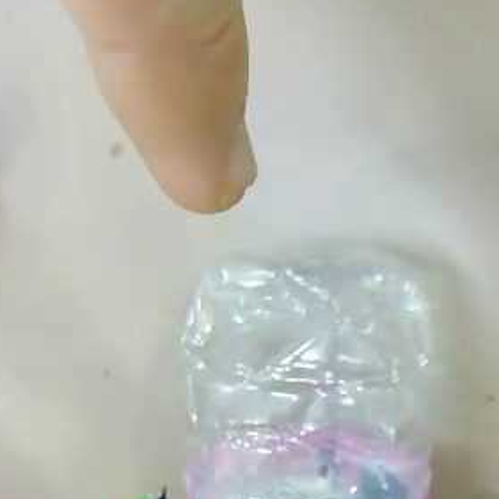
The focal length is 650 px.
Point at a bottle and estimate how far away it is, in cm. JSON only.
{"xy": [309, 354], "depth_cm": 13.0}
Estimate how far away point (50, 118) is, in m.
0.167
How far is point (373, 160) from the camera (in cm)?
14.6
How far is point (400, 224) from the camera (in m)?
0.147
